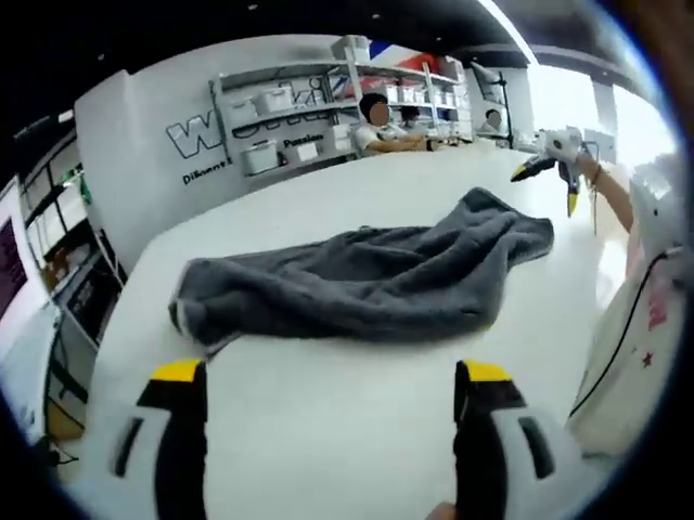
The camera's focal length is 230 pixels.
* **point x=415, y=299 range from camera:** 228 mm
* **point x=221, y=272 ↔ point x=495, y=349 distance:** 378 mm
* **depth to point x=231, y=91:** 1903 mm
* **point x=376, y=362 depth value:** 195 mm
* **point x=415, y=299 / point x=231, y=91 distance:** 2948 mm
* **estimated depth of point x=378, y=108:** 1506 mm
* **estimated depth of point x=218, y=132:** 2065 mm
